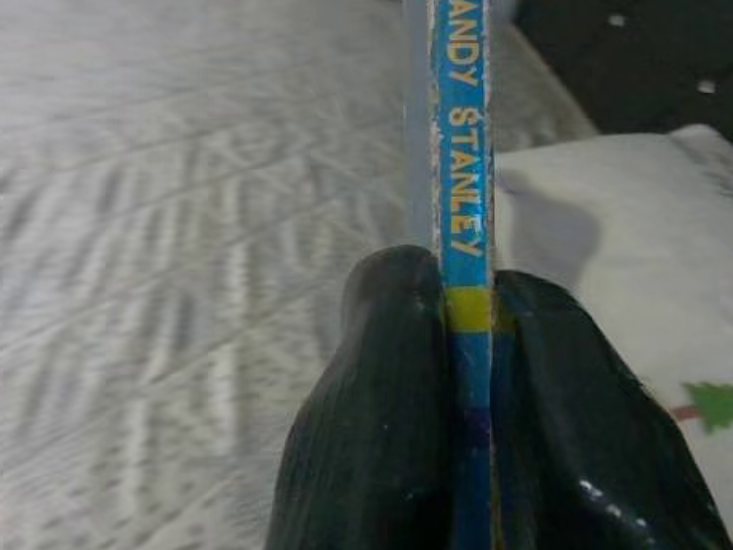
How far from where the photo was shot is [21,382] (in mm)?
519

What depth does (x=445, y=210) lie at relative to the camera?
0.292ft

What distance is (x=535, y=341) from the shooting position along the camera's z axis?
0.240 feet

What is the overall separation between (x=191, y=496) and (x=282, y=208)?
1.181 ft

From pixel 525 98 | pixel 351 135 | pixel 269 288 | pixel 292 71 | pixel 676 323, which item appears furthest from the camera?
pixel 525 98

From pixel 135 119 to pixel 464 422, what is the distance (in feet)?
2.703

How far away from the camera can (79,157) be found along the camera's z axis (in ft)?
2.429

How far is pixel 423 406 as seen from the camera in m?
0.065

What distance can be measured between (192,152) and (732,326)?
2.010ft

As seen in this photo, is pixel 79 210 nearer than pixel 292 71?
Yes

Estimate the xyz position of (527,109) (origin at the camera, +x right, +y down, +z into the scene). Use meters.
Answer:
(0.281, -0.289, 1.090)

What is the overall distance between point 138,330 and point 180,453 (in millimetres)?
130

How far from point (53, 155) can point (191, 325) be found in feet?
0.971

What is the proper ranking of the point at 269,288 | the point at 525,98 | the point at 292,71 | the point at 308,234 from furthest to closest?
the point at 525,98
the point at 292,71
the point at 308,234
the point at 269,288

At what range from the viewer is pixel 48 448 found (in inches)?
18.99

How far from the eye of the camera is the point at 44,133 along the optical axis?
2.498ft

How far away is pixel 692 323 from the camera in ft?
1.642

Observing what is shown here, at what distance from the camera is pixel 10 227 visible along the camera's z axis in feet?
2.096

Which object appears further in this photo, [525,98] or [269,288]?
[525,98]

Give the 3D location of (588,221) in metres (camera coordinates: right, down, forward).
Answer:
(0.219, -0.053, 0.618)

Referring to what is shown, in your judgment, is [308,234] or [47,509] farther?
[308,234]

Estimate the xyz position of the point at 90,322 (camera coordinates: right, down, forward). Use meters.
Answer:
(-0.235, 0.040, 0.573)

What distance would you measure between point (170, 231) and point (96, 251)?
7.4 centimetres
